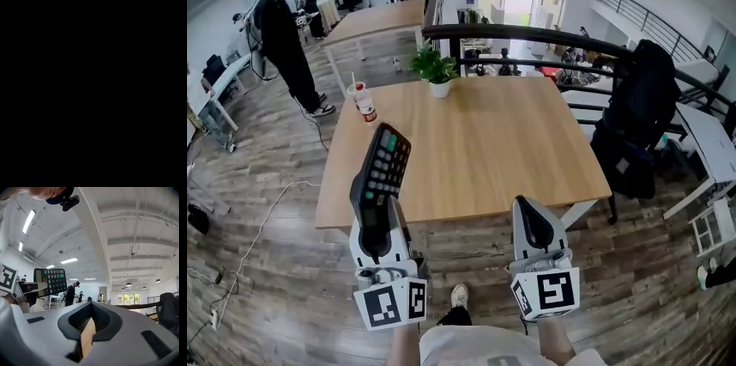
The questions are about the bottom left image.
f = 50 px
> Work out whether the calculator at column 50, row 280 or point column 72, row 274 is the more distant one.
point column 72, row 274
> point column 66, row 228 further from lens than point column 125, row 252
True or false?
false
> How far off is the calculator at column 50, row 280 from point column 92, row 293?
~6.51 m
